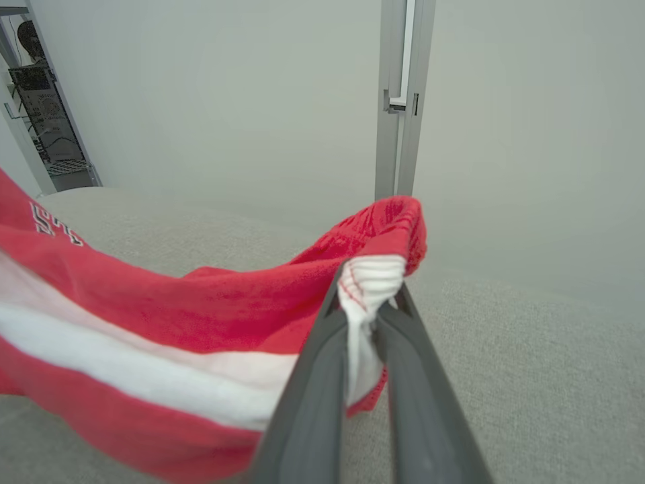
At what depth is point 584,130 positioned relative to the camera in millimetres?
439

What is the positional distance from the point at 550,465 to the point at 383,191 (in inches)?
20.65

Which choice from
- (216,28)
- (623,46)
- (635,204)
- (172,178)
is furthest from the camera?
(172,178)

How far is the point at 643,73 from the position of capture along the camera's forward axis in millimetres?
377

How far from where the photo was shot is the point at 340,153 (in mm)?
662

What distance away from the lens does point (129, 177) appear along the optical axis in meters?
1.063

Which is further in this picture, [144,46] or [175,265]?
[144,46]

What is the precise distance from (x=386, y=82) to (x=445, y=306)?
0.409m

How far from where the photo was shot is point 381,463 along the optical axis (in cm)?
19.7

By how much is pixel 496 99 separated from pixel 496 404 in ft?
1.451

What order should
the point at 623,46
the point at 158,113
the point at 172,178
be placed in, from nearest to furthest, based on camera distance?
the point at 623,46 → the point at 158,113 → the point at 172,178

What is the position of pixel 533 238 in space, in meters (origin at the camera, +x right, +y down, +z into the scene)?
(0.371, -0.006, 0.551)

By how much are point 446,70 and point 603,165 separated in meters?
0.274

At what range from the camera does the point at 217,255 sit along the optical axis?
394 millimetres

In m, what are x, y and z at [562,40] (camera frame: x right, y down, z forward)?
(0.320, -0.270, 0.405)

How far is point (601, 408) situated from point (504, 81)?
0.439 metres

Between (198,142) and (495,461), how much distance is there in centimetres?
85.4

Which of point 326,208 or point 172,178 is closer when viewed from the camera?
point 326,208

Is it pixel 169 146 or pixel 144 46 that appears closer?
pixel 144 46

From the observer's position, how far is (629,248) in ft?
1.579

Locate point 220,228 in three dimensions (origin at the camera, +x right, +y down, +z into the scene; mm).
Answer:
(-133, -17, 455)

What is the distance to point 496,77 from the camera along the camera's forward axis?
0.466 m

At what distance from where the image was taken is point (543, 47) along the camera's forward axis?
0.419 m
